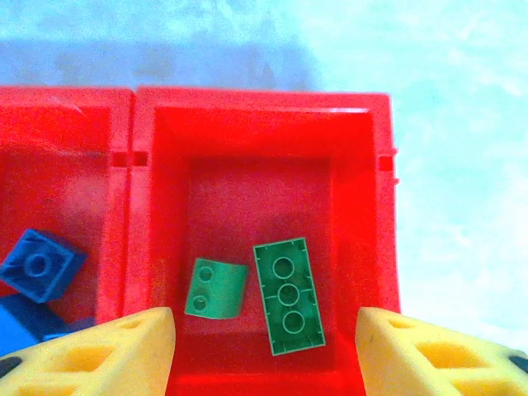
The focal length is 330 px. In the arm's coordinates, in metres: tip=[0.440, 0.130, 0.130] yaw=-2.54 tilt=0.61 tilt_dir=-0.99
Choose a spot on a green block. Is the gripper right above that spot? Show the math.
Green block: pixel (283, 261)
Where the gripper would land: (262, 287)
Gap right in the picture: about 0.013 m
Gap up in the picture: about 0.015 m
Picture right, in the arm's axes = (cos(yaw), sin(yaw)) = (cos(-2.54), sin(-2.54)) = (-0.824, -0.566)
Picture up, in the arm's axes = (-sin(yaw), cos(yaw)) = (0.566, -0.824)
Move = gap right * picture right + gap up * picture up = 0.013 * (-0.824, -0.566) + 0.015 * (0.566, -0.824) = (-0.002, -0.020) m
Target = tip + move = (0.440, 0.130) + (-0.002, -0.020) = (0.438, 0.110) m
Length of the move = sqrt((-0.002)^2 + (-0.020)^2) = 0.02010 m
Lined up (within 0.02 m)? 0.02010 >= 0.02, so no
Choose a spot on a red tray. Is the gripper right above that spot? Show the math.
Red tray: pixel (237, 171)
Where the gripper would land: (262, 287)
Gap right in the picture: about -0.016 m
Gap up in the picture: about 0.075 m
Picture right, in the arm's axes = (cos(yaw), sin(yaw)) = (cos(-2.54), sin(-2.54)) = (-0.824, -0.566)
Picture up, in the arm's axes = (-sin(yaw), cos(yaw)) = (0.566, -0.824)
Move = gap right * picture right + gap up * picture up = -0.016 * (-0.824, -0.566) + 0.075 * (0.566, -0.824) = (0.056, -0.053) m
Target = tip + move = (0.440, 0.130) + (0.056, -0.053) = (0.496, 0.077) m
Length of the move = sqrt(0.056^2 + (-0.053)^2) = 0.077 m
Lined up (within 0.02 m)? 0.077 >= 0.02, so no
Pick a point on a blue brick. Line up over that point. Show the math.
Blue brick: pixel (43, 264)
Where the gripper would land: (262, 287)
Gap right in the picture: about -0.130 m
Gap up in the picture: about 0.014 m
Picture right, in the arm's axes = (cos(yaw), sin(yaw)) = (cos(-2.54), sin(-2.54)) = (-0.824, -0.566)
Picture up, in the arm's axes = (-sin(yaw), cos(yaw)) = (0.566, -0.824)
Move = gap right * picture right + gap up * picture up = -0.130 * (-0.824, -0.566) + 0.014 * (0.566, -0.824) = (0.115, 0.062) m
Target = tip + move = (0.440, 0.130) + (0.115, 0.062) = (0.555, 0.192) m
Length of the move = sqrt(0.115^2 + 0.062^2) = 0.131 m
Lined up before moving (within 0.02 m)? 0.131 >= 0.02, so no
